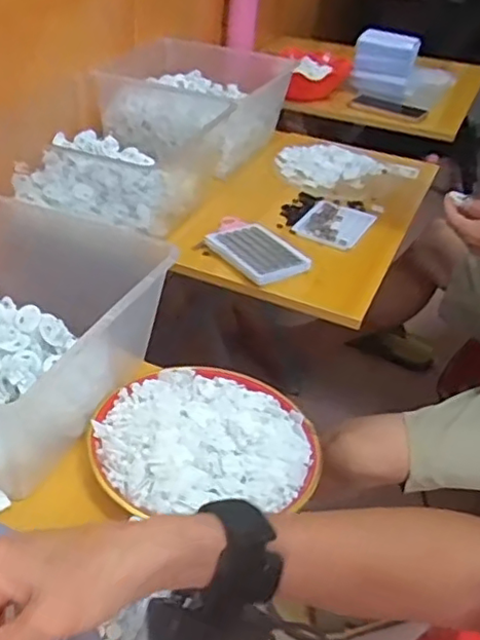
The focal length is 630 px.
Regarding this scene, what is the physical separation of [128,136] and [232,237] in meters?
0.35

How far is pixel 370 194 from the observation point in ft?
3.74

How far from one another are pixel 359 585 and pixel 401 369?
1286mm

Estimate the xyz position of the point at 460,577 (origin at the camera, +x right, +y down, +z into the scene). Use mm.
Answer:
(114, 135, 333)

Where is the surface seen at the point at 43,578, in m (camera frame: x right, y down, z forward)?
(-0.093, 0.124, 0.277)

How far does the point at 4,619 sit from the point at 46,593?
0.116 feet

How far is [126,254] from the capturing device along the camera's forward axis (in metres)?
0.82

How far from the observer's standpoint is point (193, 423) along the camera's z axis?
0.59 metres

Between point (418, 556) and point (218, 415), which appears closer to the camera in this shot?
point (418, 556)

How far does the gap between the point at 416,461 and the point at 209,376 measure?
35.3cm

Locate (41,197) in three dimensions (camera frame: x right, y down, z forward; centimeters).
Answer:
(-30.6, -18.6, 96.4)

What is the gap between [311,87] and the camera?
4.786 ft

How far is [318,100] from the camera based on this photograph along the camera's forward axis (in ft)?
4.83

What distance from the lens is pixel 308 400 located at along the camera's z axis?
57.08 inches

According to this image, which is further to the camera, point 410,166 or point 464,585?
point 410,166

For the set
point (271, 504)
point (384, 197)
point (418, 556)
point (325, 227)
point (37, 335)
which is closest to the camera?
point (418, 556)

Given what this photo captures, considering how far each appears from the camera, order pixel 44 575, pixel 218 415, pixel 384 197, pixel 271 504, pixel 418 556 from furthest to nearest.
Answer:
1. pixel 384 197
2. pixel 218 415
3. pixel 271 504
4. pixel 418 556
5. pixel 44 575

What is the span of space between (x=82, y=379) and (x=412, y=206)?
0.72 m

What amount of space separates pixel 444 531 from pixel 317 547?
0.230 feet

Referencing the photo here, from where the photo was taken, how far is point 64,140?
102.9 cm

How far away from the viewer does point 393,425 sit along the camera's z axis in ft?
2.86

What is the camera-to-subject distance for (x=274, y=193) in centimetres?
115.4

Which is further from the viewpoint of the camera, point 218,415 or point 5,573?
point 218,415
